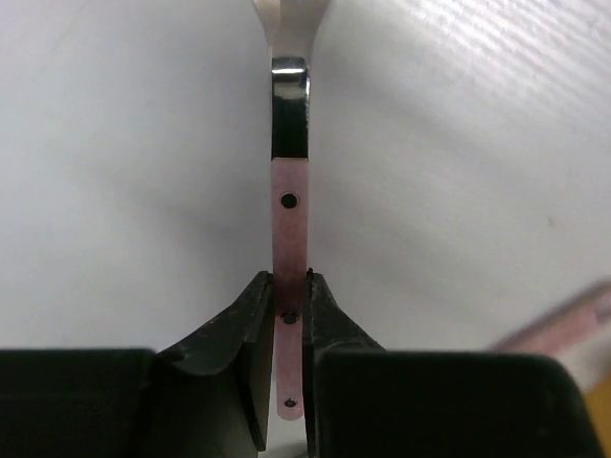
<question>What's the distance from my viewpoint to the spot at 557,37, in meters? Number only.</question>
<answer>0.119</answer>
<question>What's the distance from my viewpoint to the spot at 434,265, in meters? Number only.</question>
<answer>0.156</answer>
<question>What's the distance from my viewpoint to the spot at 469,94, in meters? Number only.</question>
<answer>0.128</answer>
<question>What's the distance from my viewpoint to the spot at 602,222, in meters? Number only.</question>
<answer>0.141</answer>
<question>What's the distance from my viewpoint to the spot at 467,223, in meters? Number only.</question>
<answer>0.147</answer>
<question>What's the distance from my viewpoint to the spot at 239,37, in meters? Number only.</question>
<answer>0.129</answer>
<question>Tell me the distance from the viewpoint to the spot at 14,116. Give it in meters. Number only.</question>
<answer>0.149</answer>
